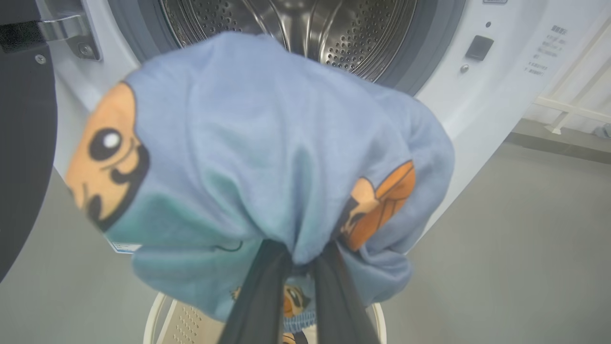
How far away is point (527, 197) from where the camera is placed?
88.5 cm

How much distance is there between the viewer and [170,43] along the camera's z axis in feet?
0.890

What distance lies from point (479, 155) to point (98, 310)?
666mm

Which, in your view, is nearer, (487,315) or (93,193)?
(93,193)

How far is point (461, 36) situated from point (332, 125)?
10.23 inches

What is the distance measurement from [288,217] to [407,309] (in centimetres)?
53.8

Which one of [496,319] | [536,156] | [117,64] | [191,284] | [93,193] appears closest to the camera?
[93,193]

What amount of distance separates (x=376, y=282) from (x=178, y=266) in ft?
0.260

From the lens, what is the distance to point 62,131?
259 mm

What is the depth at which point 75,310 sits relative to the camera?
1.279 ft

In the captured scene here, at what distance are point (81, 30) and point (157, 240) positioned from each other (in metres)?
0.269

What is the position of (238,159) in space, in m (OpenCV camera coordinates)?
(-0.018, -0.007, 0.061)

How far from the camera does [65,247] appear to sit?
459 mm

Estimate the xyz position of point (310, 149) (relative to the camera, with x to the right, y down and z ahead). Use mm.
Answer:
(1, -9, 60)

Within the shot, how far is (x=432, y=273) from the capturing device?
564 millimetres

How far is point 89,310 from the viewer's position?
1.295 feet

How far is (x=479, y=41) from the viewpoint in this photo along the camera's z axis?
23.0 cm

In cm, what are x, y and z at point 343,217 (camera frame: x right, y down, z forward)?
(1.1, 0.9, 7.0)

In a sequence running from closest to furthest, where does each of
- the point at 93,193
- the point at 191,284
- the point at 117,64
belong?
the point at 93,193, the point at 191,284, the point at 117,64

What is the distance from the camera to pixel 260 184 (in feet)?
0.205

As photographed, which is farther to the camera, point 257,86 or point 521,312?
point 521,312

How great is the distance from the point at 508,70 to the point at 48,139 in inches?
18.03
